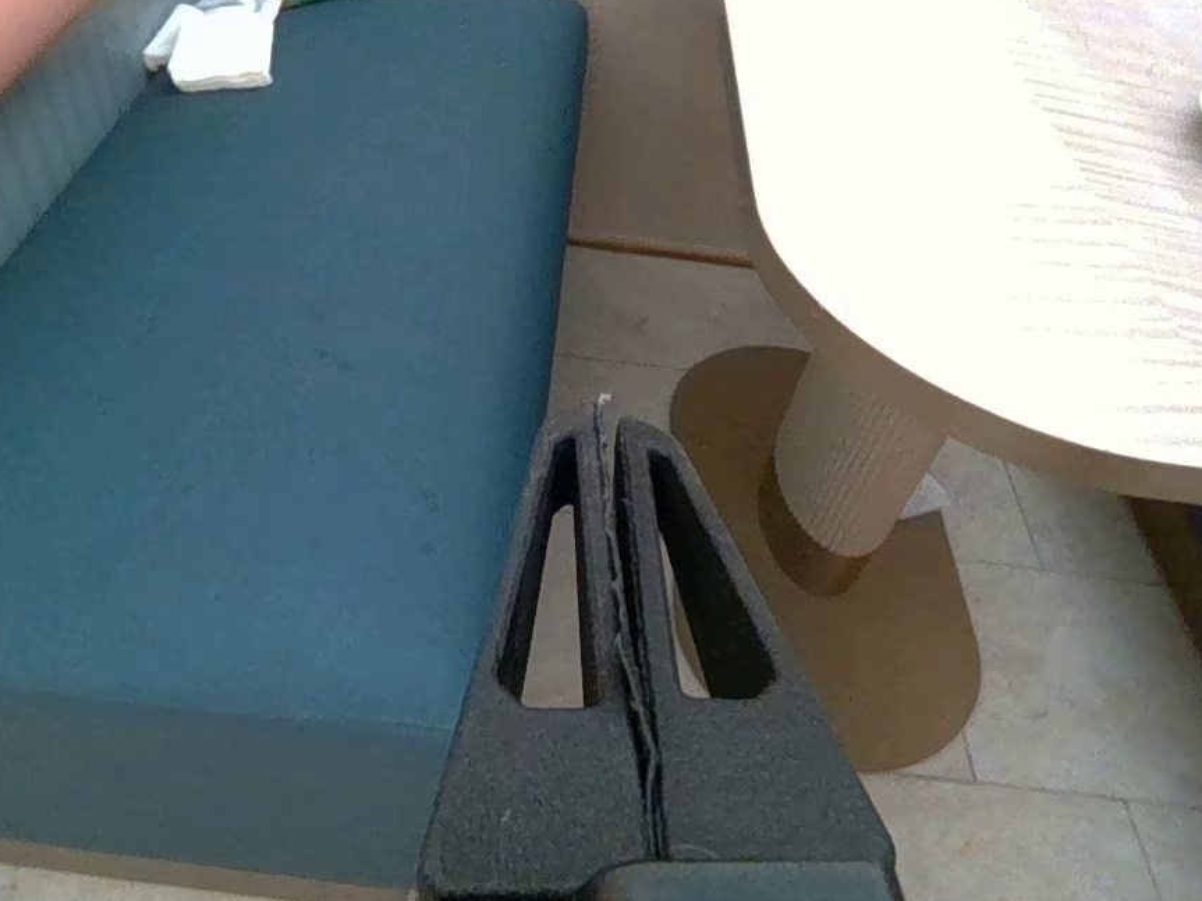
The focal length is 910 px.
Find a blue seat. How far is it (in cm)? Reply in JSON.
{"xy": [109, 610], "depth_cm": 61.3}
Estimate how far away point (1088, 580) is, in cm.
124.7
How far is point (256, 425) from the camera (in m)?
0.728
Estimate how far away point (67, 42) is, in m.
0.941
